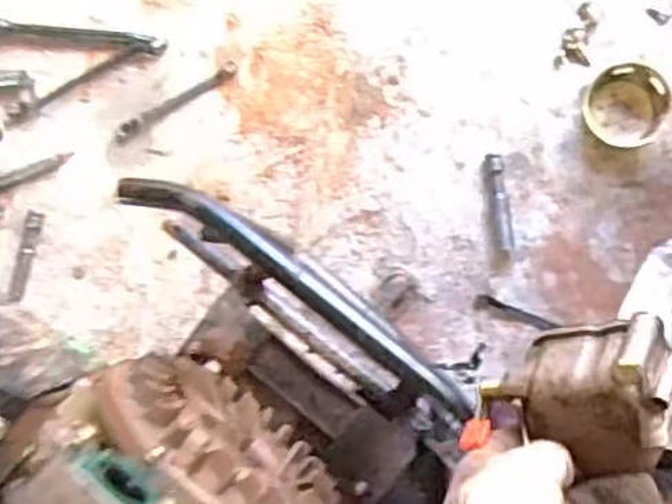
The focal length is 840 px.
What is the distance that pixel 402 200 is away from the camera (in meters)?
1.116

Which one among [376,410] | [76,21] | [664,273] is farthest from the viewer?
[76,21]

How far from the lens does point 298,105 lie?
3.738 feet

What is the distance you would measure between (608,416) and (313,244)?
69.8 cm

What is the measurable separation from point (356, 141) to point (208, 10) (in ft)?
0.914

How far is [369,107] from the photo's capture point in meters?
1.128

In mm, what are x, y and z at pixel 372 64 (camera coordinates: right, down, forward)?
(48, -252, 1129)

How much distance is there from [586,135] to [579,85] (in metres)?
0.064

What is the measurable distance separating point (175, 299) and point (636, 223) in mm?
624

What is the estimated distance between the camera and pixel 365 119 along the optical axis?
1128 millimetres

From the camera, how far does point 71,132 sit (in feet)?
3.855

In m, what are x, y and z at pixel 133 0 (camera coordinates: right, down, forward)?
(-0.288, -0.358, 1.179)

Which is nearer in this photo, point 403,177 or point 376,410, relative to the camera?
point 376,410

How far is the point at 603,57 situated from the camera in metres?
1.086

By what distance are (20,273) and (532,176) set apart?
2.401ft

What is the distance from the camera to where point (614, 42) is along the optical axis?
42.73 inches

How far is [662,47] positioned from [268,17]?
0.514 meters

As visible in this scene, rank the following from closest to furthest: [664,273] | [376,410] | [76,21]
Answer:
1. [376,410]
2. [664,273]
3. [76,21]

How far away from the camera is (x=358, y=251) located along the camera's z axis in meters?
1.137

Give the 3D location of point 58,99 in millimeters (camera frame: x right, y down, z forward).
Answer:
(-401, -222, 1194)

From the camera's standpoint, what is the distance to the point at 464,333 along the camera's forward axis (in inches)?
43.98

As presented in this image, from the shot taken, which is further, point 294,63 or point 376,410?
point 294,63
